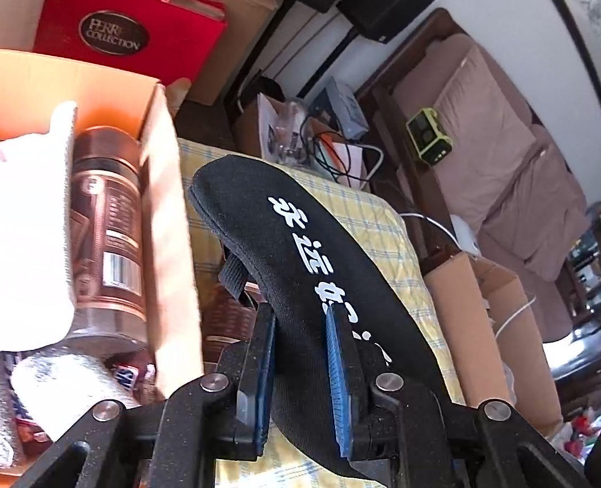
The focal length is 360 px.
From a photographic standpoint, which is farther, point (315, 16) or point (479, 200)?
point (479, 200)

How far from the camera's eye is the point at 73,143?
21.7 centimetres

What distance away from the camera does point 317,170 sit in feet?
2.362

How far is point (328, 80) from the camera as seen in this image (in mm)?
1082

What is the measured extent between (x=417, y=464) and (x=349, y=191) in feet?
1.538

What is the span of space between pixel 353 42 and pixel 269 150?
581 mm

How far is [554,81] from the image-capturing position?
3.720ft

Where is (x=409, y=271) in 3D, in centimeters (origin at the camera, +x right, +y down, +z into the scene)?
(15.5, 4.1, 49.1)

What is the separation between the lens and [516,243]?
146.1 cm

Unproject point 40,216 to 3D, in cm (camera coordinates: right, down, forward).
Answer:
(-14.8, -1.3, 16.2)

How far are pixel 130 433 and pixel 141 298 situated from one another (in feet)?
0.486

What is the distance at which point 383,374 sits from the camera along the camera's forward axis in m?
0.083

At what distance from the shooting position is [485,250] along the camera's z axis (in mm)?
1290

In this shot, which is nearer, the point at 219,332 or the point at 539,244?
the point at 219,332

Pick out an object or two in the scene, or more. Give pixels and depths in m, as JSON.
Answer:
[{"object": "brown sofa", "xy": [494, 175], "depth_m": 1.097}, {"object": "orange cardboard box", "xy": [171, 221], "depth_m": 0.214}, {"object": "open brown carton", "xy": [482, 331], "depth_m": 0.453}, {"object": "brown jar", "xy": [108, 233], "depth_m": 0.194}]

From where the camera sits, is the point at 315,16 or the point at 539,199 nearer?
the point at 315,16

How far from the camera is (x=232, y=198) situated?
6.11 inches

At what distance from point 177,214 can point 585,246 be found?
2867mm
